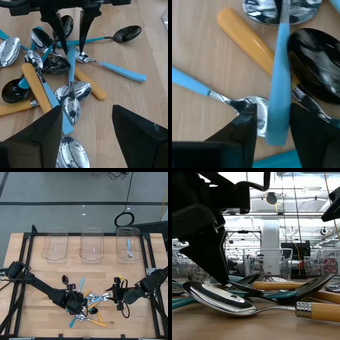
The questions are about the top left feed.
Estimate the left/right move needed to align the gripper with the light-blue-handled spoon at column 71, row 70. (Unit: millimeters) left 12
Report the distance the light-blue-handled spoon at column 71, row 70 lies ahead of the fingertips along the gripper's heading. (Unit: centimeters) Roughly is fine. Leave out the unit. 16
